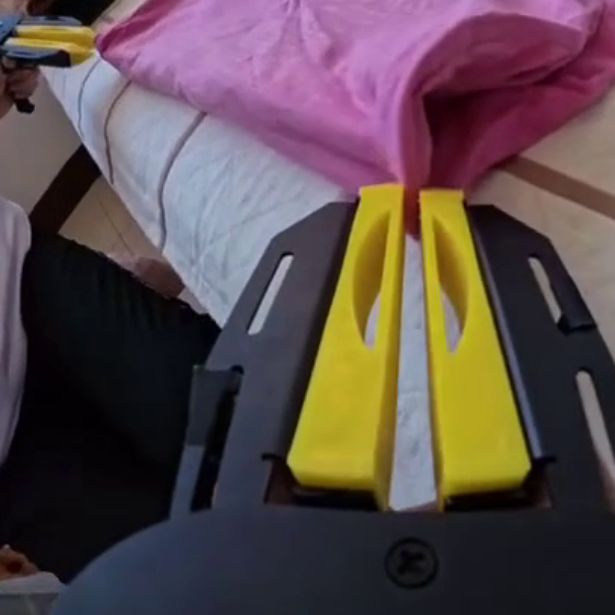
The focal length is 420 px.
* **extra depth of the spot at pixel (206, 23) over the spot at pixel (405, 417):** 19.3 cm
* **the spot at pixel (322, 449) camera range:** 6.8 cm
* **distance from camera to the spot at pixel (570, 414):** 6.1 cm
* **distance the spot at pixel (206, 23) to the spot at pixel (62, 166):** 158.5 cm
* **depth margin the spot at pixel (62, 166) over the spot at pixel (596, 117):** 145.2 cm
* **depth at the spot at pixel (413, 599):** 4.5 cm
